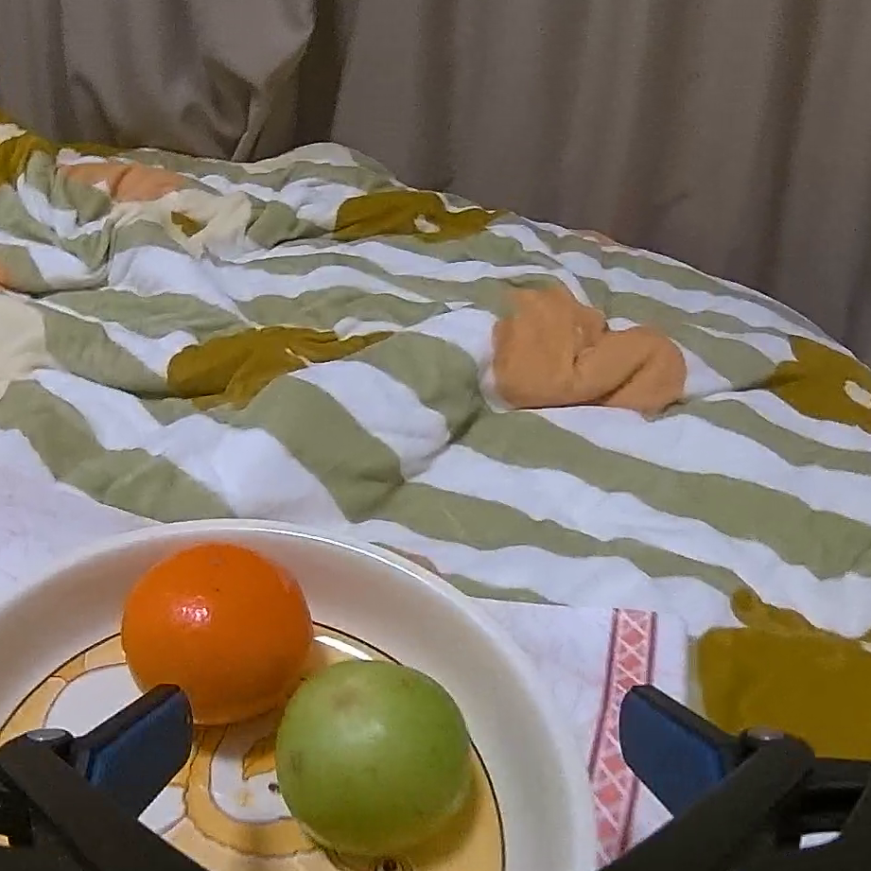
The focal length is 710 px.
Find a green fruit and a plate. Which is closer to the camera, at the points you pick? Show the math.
Green fruit: at (372, 744), depth ≈ 16.7 cm
Plate: at (41, 659), depth ≈ 21.2 cm
Compare the depths: 16.7 < 21.2
Closer to the camera: green fruit
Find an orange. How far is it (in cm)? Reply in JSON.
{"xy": [214, 620], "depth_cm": 19.2}
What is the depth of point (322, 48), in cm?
105.0
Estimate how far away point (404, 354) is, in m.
0.653
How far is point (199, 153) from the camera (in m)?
1.213
